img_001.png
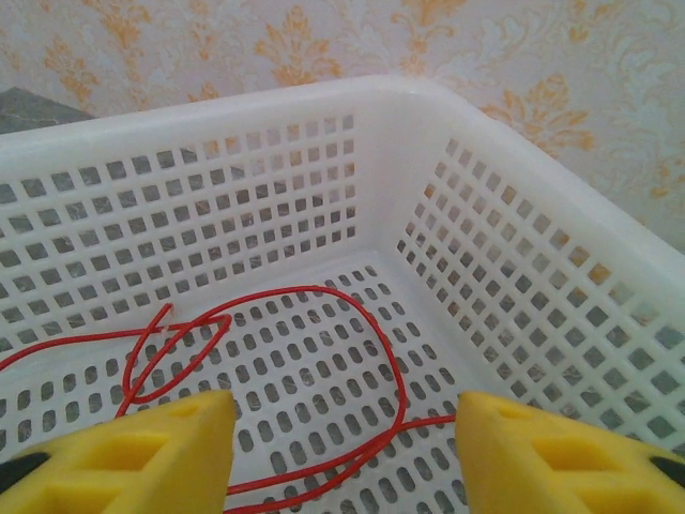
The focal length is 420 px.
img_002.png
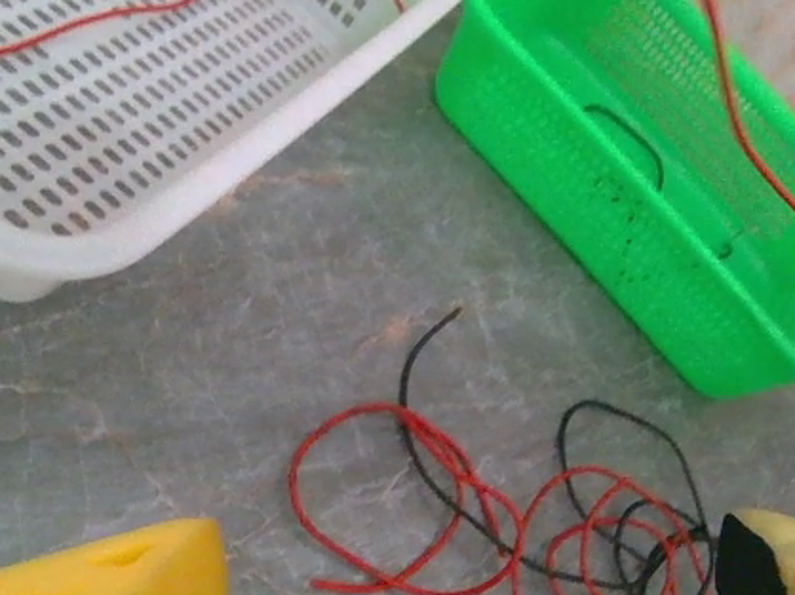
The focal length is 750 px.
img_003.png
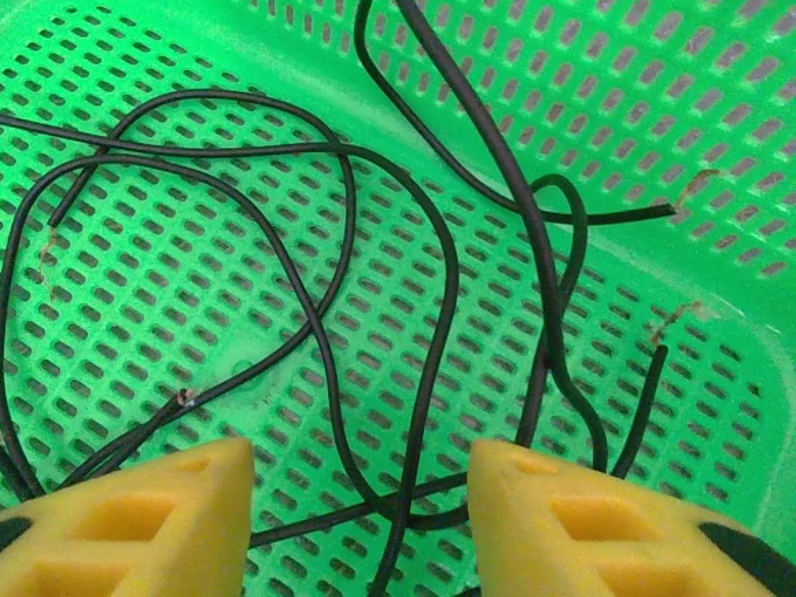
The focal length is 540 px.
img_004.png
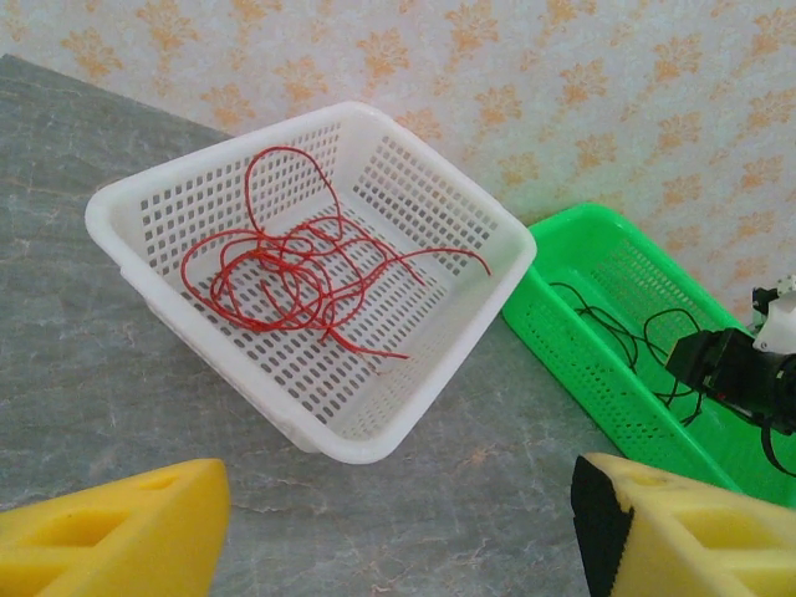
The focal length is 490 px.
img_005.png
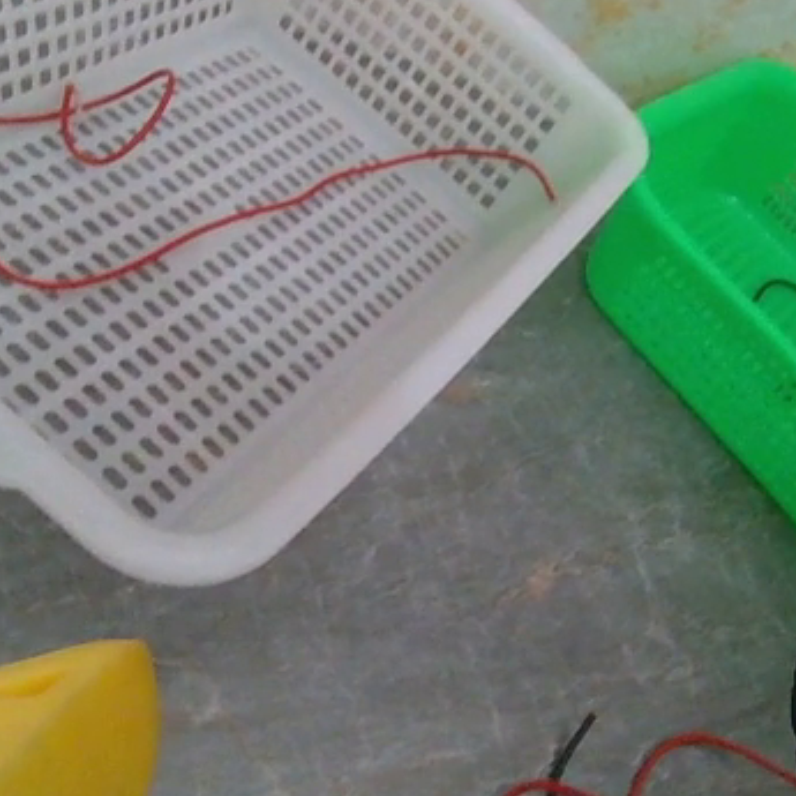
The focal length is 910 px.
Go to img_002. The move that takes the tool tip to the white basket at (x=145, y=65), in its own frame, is 6.7 inches left, 0.0 inches up and 13.0 inches forward.
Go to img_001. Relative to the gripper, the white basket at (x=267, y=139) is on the left.
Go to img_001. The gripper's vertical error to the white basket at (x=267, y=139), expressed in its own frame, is 1.3 inches up.
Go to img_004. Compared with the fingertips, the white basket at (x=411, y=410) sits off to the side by 0.3 inches right.
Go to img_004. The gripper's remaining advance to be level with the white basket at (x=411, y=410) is 7.5 inches.
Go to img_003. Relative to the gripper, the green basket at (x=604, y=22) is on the right.
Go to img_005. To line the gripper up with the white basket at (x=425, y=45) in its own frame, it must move 0.2 inches up.
